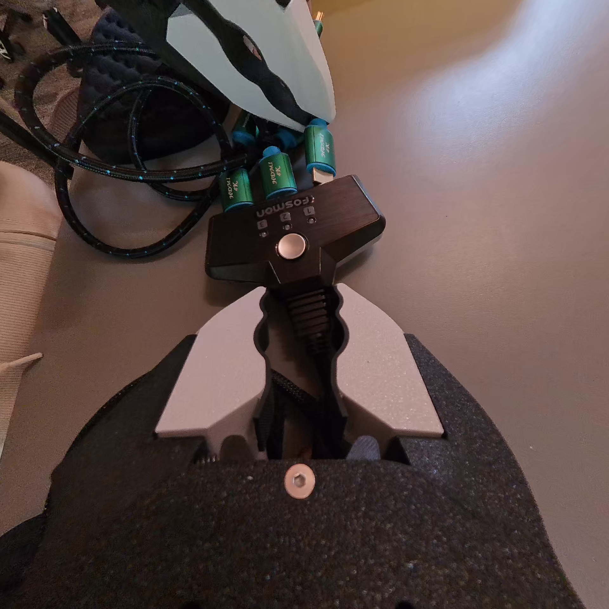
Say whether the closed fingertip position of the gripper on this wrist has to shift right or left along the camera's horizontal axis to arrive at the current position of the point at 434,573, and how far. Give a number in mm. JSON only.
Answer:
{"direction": "right", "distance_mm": 22}

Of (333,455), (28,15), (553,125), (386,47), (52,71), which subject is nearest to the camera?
(333,455)

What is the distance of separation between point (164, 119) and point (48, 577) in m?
0.239

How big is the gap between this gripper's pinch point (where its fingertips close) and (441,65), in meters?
0.194

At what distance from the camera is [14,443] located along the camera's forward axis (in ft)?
0.499

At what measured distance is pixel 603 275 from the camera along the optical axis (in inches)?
5.04

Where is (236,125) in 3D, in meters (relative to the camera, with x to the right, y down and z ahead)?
(-0.046, -0.120, 0.171)

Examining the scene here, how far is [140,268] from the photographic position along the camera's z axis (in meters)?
0.174

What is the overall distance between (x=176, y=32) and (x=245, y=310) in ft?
0.498

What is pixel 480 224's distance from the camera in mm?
146

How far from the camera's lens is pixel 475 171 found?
15.5 cm

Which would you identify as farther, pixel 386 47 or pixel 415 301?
pixel 386 47

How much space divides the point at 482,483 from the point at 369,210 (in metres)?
0.118

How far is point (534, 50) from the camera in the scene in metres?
0.173

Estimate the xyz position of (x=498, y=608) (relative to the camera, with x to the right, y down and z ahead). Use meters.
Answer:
(0.028, 0.044, 0.037)

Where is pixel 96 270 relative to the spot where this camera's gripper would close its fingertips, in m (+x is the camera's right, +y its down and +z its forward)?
(-0.145, -0.016, 0.035)

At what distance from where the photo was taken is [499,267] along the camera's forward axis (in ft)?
0.451

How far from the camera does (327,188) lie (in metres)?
0.140

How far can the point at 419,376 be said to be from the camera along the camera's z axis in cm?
7.8

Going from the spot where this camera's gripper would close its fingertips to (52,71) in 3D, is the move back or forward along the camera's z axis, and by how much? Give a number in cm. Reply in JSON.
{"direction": "forward", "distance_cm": 144.9}

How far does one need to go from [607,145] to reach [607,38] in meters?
0.087

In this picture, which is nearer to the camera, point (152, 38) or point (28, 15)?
point (152, 38)

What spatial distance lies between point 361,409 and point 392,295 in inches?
3.48

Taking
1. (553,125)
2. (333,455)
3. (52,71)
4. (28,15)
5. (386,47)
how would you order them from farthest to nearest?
(28,15) > (52,71) > (386,47) > (553,125) > (333,455)

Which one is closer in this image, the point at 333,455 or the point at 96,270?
the point at 333,455

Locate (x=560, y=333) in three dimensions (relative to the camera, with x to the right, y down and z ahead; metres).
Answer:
(0.124, 0.014, 0.124)

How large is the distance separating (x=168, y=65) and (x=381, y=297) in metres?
0.183
